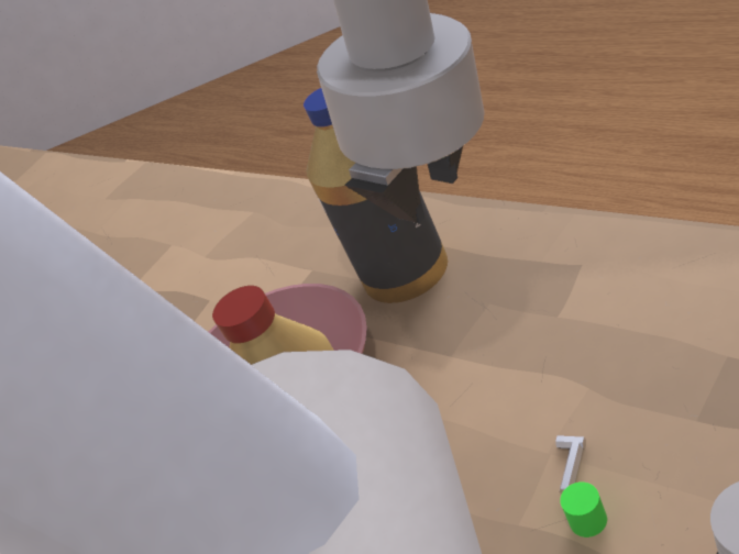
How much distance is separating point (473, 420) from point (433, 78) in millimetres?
239

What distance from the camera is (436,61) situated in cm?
49.4

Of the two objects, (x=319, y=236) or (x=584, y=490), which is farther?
(x=319, y=236)

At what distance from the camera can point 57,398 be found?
236mm

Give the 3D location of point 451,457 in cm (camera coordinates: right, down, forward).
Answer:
(2.9, 6.5, 35.8)

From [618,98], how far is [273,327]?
208.0cm

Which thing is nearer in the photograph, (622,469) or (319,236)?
(622,469)

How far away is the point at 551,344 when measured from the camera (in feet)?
2.137

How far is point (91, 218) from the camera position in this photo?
100.7 centimetres

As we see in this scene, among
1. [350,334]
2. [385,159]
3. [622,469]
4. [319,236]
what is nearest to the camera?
[385,159]

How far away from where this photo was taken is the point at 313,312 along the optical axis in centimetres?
73.6

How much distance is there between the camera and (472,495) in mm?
587

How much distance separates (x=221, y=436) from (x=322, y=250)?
0.559 metres

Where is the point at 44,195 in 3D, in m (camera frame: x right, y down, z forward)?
(-0.349, -0.088, 1.083)

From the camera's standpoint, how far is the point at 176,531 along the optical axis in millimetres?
260

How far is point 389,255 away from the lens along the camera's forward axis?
2.326ft

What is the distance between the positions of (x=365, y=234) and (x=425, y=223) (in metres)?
0.048
